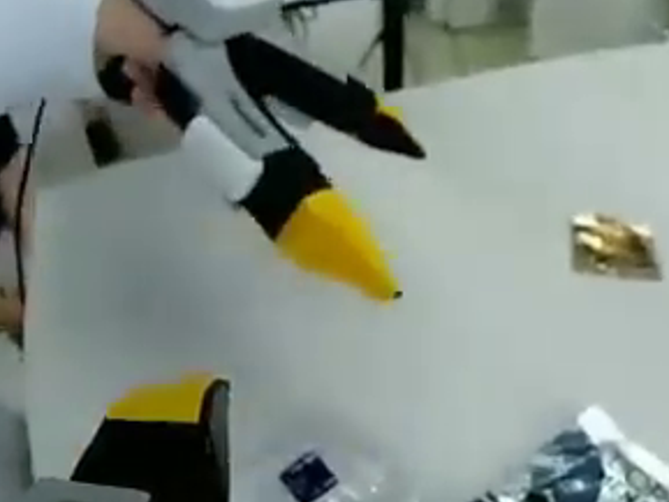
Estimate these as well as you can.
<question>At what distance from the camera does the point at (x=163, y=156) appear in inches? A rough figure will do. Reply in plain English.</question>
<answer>I'd say 19 in.</answer>
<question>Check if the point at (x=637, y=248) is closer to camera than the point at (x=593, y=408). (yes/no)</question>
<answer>No.</answer>
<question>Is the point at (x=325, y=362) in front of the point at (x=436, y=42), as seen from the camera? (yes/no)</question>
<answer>Yes.</answer>
